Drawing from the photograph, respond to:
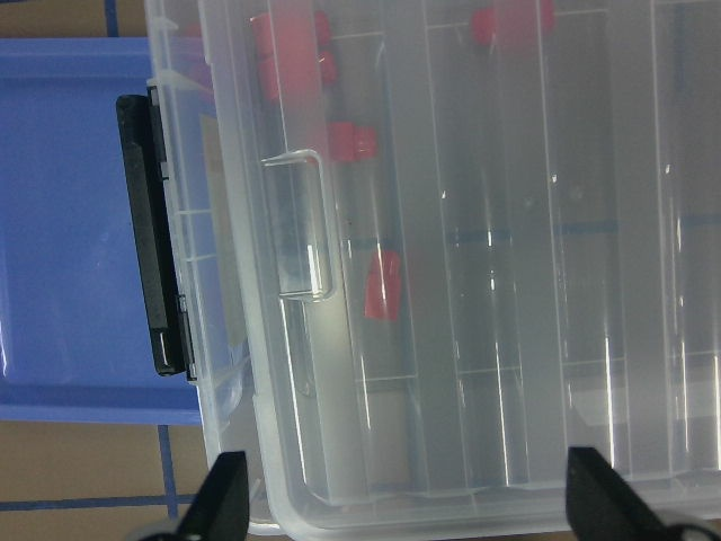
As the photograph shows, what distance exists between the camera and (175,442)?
1.598 feet

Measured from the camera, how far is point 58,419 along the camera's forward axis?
1.518ft

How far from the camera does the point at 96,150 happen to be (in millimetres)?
456

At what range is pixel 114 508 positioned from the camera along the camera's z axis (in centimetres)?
49.8

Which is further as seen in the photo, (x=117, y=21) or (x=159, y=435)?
(x=159, y=435)

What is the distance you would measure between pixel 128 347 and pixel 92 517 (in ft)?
0.575

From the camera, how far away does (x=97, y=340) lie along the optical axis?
47.7cm

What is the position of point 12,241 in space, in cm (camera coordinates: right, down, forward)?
(-31.8, -2.5, 46.8)

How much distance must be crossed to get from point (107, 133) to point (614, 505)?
1.549 feet

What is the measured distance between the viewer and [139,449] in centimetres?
48.8

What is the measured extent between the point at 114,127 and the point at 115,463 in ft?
1.017

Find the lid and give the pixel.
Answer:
[382, 283]

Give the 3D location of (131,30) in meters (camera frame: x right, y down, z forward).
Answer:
(-0.198, -0.202, 0.439)

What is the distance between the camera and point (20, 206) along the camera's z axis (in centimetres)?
46.4

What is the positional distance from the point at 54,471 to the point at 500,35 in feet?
1.749

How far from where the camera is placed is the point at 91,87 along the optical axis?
0.449 meters
